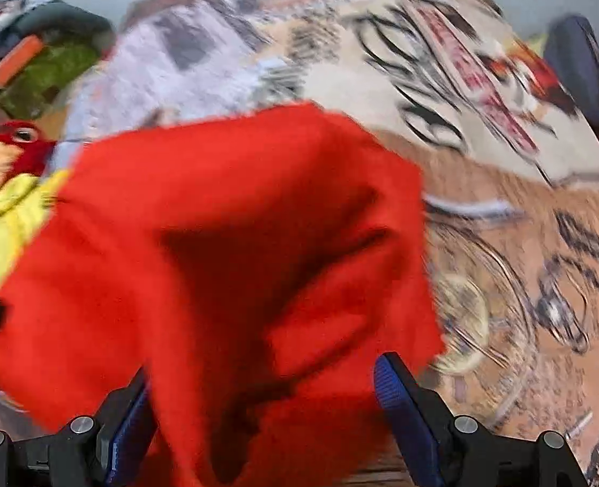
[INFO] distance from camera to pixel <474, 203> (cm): 20.1
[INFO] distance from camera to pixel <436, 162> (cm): 21.5
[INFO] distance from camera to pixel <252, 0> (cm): 45.5
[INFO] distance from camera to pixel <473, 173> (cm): 21.3
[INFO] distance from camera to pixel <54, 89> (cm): 87.7
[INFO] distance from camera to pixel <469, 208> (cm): 20.0
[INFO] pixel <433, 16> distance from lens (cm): 32.5
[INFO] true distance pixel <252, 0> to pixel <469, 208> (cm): 50.9
